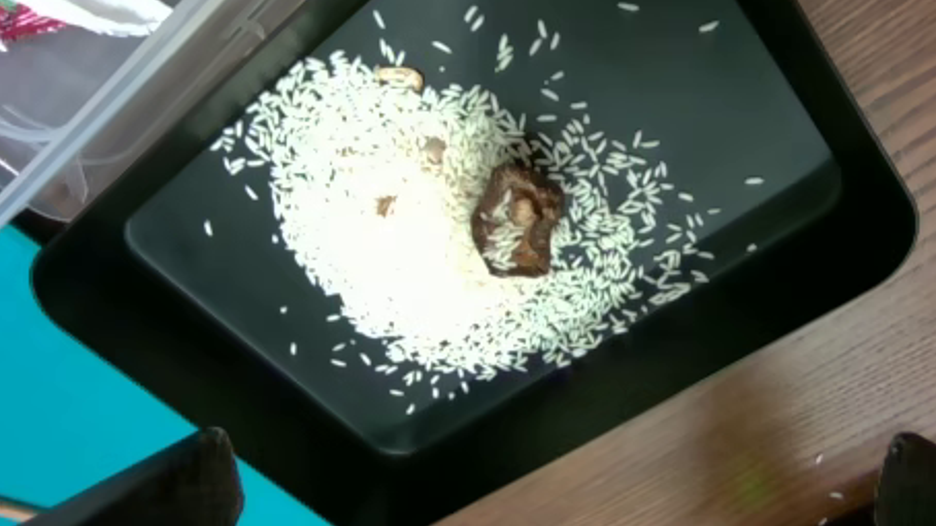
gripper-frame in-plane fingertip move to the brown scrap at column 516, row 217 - 1.5 cm to the left, then 2.7 cm down
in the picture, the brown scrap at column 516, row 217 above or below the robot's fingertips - above
